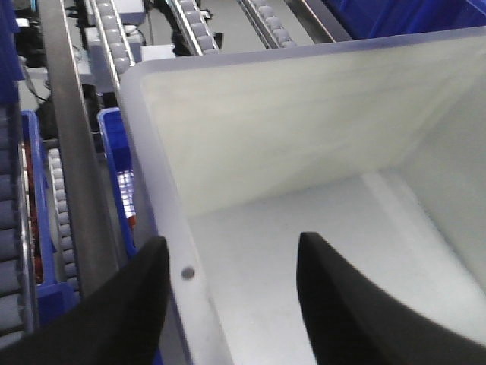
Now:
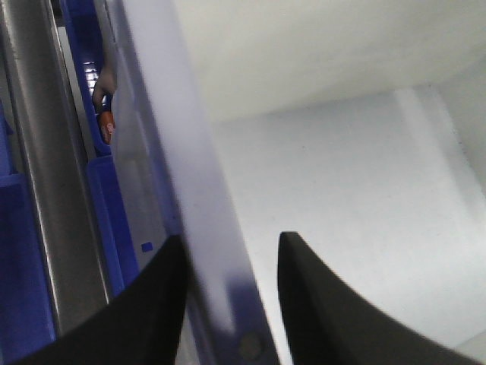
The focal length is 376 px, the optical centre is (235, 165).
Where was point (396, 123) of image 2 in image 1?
[365, 198]
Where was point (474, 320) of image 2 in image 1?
out of view
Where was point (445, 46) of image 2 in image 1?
[384, 135]
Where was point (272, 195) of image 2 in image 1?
[265, 260]
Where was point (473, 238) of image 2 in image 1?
[454, 292]
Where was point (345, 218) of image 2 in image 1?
hidden
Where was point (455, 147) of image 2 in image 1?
[421, 214]
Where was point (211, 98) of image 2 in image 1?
[208, 186]
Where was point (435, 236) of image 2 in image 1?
[414, 290]
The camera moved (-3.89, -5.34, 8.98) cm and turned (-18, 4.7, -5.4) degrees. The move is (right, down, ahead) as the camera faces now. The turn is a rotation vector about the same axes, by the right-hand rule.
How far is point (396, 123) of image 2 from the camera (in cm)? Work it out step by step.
In image 1: (365, 198)
Lens distortion: small
Without the rotation = (365, 198) rotated by (18, -4.7, 5.4) degrees = (335, 90)
Parallax in x = 335 - 396 = -61 px
Pixels from centre = 335 - 235 = 100 px
Depth = (focal length * move right - pixels from centre * move ahead) / parallax = (376 * (-3.89) - 100 * 8.98) / (-61) = (-1462.64 - 898) / (-61) = -2360.64 / (-61) = 38.7 cm
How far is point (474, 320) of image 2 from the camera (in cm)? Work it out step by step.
In image 1: out of view, so can't triangulate
Estimated depth ~ 36.8 cm
